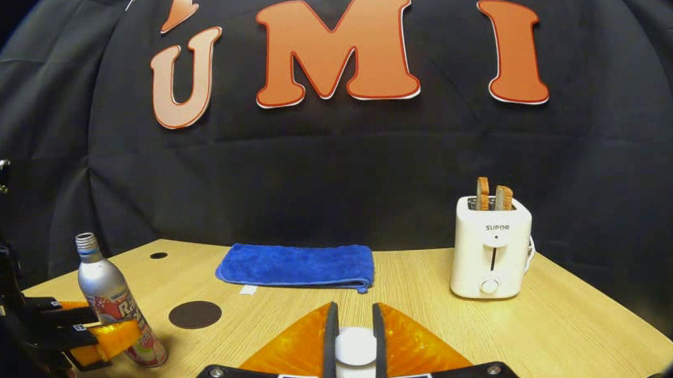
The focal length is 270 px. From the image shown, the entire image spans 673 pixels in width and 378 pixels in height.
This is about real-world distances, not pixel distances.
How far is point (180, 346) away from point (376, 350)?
35.1 cm

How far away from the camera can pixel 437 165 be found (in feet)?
1.761

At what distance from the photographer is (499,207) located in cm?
40.2

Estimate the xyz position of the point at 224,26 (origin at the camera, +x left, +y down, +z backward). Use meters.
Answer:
(0.313, -0.503, -0.540)

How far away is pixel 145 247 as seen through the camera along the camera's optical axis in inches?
26.84

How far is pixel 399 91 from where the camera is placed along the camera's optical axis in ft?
1.656

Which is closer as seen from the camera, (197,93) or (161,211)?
(197,93)

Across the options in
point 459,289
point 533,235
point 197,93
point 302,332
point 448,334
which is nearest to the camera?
point 302,332

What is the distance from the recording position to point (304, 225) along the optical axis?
2.085ft

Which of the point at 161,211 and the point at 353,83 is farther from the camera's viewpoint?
the point at 161,211

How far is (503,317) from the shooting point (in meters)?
0.288

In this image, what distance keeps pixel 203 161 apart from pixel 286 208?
0.274 metres

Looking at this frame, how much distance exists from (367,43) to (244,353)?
67.3cm

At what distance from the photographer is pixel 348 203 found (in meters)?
0.600

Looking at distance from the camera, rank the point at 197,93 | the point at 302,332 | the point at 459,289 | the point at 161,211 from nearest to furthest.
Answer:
the point at 302,332, the point at 459,289, the point at 197,93, the point at 161,211

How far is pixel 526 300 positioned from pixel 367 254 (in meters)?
0.359

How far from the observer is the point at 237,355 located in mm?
269

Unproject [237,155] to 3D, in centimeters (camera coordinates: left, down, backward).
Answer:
(24.7, -9.5, -61.8)

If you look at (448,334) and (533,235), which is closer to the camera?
(448,334)

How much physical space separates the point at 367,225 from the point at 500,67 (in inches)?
20.35

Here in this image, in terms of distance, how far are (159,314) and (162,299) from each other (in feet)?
0.201

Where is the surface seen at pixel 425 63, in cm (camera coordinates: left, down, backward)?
(-18.4, -30.3, -47.6)

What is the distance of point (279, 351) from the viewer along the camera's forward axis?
90 mm
